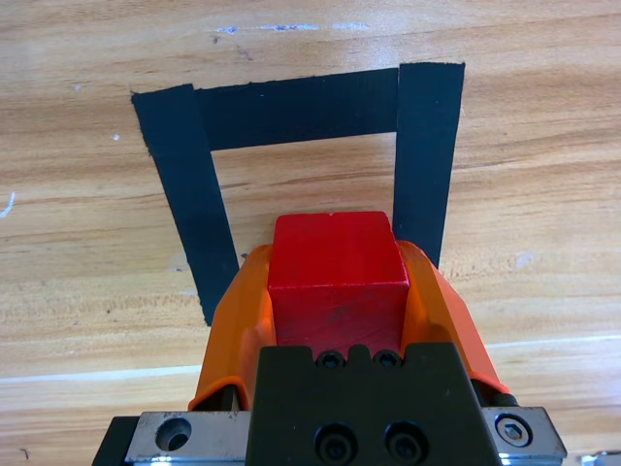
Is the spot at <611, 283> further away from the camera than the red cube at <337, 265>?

Yes.

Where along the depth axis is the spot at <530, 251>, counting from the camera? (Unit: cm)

About 15.4 centimeters.

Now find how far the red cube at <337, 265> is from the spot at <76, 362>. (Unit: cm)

About 15.4 centimeters.

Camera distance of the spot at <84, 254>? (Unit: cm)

About 15.1 centimeters.

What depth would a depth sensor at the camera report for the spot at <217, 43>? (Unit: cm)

About 11.0 centimeters.

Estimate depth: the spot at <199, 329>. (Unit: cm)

About 17.5 centimeters.

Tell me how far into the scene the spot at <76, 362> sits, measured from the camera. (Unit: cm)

About 18.7 centimeters.

